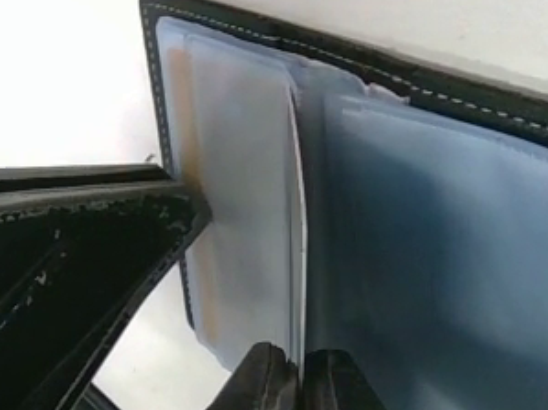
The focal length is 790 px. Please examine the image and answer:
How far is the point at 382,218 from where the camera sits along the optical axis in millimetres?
147

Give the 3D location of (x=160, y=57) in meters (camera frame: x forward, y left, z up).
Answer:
(0.213, 0.029, 0.038)

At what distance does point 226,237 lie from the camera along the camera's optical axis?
0.690 ft

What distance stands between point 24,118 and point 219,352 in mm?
165

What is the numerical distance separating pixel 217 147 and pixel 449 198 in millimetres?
81

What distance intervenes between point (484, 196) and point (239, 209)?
0.281ft

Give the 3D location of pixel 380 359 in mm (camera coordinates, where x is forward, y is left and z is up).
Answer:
(159, -22, -32)

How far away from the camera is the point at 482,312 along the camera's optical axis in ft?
0.428

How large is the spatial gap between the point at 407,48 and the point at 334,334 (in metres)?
0.062

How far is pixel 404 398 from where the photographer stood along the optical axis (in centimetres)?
15.7

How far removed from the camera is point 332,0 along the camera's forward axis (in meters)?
0.154

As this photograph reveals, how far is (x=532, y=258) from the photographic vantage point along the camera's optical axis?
11.8 centimetres

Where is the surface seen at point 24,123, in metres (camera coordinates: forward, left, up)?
(0.357, 0.109, 0.035)

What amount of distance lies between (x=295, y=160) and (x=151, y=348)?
0.567 feet

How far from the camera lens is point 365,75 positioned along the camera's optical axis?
14.5 cm

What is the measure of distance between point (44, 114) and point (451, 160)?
23.7 cm

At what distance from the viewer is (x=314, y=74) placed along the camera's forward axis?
15.5cm

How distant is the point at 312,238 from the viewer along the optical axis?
0.542 feet

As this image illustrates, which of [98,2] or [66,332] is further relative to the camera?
[98,2]
